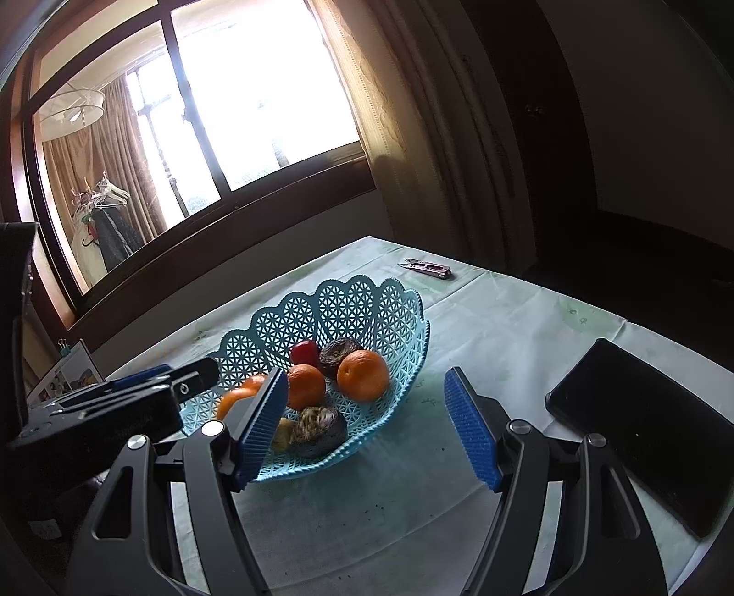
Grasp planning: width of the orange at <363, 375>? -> Around 0.037 meters across.
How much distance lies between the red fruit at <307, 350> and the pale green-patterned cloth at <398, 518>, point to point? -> Roughly 0.170 meters in a straight line.
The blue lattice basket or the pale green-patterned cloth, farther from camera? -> the blue lattice basket
